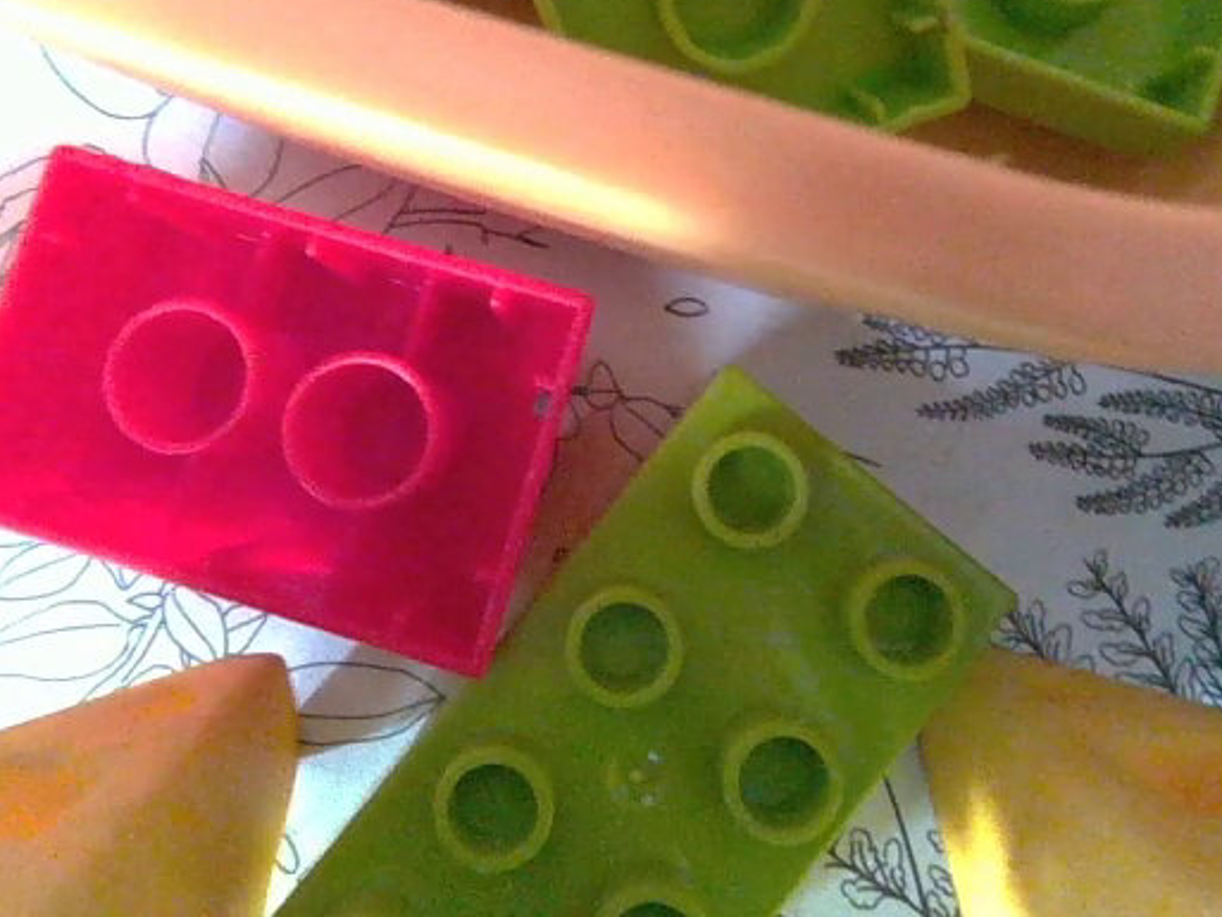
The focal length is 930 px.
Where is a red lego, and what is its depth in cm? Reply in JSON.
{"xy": [258, 403], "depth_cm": 7.8}
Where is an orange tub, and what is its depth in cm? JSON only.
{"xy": [544, 132], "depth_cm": 3.4}
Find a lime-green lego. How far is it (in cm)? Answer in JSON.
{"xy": [687, 703], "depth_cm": 7.8}
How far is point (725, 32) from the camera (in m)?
0.079
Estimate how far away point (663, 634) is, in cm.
7.9
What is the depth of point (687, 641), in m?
0.079
